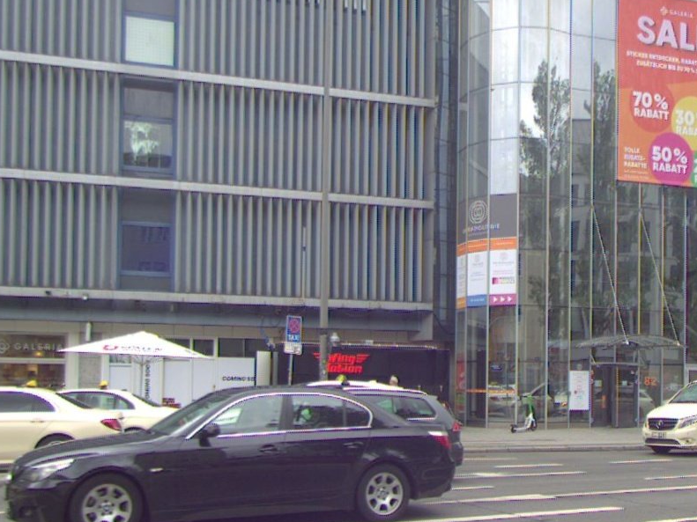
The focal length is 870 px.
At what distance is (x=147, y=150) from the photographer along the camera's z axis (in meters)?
33.8

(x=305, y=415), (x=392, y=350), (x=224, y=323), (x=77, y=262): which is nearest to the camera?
(x=305, y=415)

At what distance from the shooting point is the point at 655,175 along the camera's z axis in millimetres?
31604

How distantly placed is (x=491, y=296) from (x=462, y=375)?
2947mm

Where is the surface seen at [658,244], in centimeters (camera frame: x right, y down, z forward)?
(1145, -62, 3140)

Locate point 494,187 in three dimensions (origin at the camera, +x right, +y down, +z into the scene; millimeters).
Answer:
(5167, -2433, 30478)

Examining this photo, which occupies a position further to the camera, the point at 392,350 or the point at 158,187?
the point at 158,187

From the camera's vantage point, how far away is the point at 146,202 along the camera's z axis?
33.4 m

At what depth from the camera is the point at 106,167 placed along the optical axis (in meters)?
32.5

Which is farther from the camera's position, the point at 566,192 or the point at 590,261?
the point at 590,261

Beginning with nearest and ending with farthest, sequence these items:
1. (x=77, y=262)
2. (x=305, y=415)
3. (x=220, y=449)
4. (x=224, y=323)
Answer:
(x=220, y=449)
(x=305, y=415)
(x=77, y=262)
(x=224, y=323)

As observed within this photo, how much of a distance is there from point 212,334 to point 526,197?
13.3 metres

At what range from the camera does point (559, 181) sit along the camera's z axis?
30796 mm

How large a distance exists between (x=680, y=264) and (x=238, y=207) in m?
16.8

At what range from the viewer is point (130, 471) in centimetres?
830

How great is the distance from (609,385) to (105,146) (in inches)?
793

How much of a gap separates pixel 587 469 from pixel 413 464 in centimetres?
517

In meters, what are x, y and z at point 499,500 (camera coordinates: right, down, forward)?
(1.79, 2.72, 9.95)

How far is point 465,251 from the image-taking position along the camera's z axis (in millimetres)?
31048

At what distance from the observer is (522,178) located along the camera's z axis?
3106cm

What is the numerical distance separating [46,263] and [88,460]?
25.4 metres

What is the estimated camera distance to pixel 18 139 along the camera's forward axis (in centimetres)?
3264
